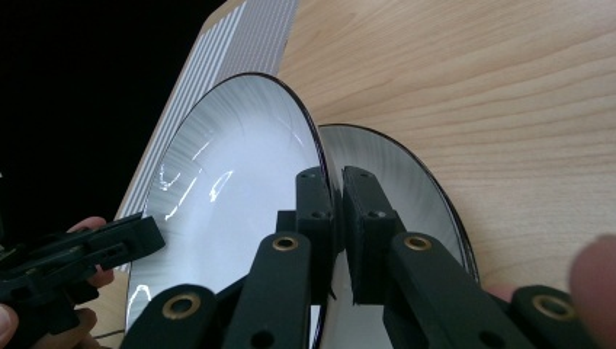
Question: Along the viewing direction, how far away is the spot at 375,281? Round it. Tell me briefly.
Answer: Somewhere near 8 cm.

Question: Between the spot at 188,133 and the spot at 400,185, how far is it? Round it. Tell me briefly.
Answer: Just about 13 cm.

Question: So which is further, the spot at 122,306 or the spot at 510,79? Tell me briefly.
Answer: Probably the spot at 122,306.

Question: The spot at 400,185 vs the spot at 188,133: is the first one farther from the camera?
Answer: No

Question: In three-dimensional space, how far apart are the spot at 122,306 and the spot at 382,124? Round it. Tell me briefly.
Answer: Straight line: 35 cm.

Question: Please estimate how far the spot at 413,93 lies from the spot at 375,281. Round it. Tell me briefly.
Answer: Around 15 cm, point to point.

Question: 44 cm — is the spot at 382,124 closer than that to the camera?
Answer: Yes

